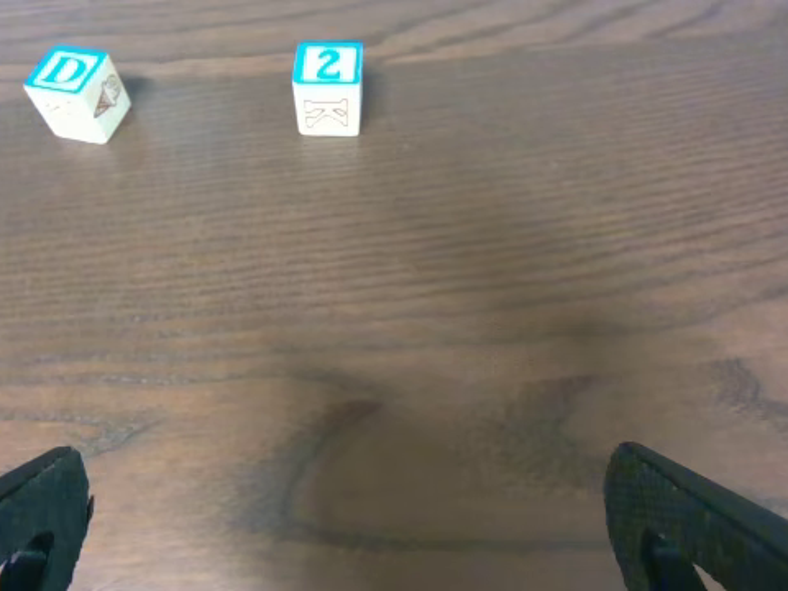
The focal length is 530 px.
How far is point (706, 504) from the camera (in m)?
0.069
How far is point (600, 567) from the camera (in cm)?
16.4
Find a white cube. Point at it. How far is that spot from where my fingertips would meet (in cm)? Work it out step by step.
Where the fingertips would meet: pixel (336, 488), depth: about 9.5 cm
White cube: pixel (74, 87), depth: about 23.7 cm
Forward = object depth - fingertip depth = 23.7 - 9.5 = 14.2 cm
Right of the fingertips: about -11.8 cm
Down from the fingertips: about -12.7 cm
Straight-line distance = sqrt(forward^2 + right^2 + down^2) = sqrt(14.2^2 + (-11.8)^2 + (-12.7)^2) = 22.4 cm
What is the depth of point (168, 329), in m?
0.210
